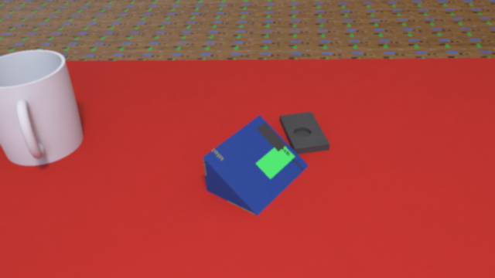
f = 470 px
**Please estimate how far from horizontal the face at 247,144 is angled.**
34°.

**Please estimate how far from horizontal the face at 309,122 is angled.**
0°.

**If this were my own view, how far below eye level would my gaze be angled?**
34°.

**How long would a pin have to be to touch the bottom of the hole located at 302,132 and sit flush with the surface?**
0.2 inches.

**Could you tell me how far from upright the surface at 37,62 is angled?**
0°.

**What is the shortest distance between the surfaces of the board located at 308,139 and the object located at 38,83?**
9.0 inches.

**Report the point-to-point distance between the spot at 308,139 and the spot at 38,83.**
11.1 inches.

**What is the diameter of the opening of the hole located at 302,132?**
0.8 inches.

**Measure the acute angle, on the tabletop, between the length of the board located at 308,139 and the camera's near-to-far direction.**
8°.

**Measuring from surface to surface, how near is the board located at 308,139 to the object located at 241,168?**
0.3 inches.

